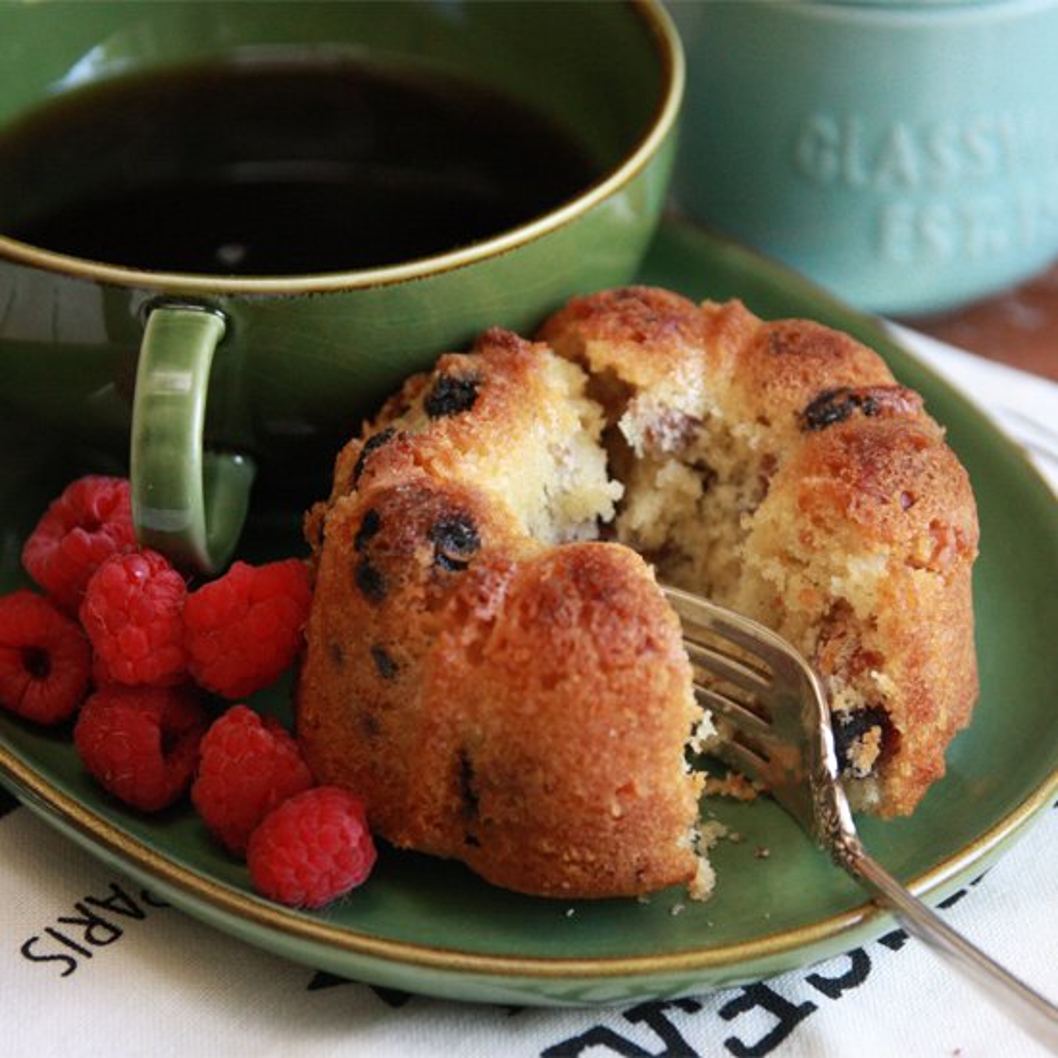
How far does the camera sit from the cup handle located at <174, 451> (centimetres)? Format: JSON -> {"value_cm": 34.6}
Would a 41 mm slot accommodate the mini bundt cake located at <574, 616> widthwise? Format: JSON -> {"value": false}
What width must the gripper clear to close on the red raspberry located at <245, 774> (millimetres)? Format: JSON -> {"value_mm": 18}
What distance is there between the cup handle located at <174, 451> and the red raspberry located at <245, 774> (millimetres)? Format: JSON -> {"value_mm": 50}
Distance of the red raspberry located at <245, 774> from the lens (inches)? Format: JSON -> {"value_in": 13.0}
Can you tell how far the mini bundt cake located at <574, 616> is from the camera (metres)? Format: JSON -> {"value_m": 0.320}
